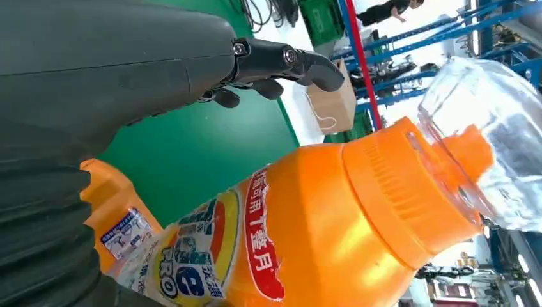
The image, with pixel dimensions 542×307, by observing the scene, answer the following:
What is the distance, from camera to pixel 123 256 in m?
0.262

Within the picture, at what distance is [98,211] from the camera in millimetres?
248

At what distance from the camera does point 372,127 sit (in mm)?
2687

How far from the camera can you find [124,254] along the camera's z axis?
10.38 inches
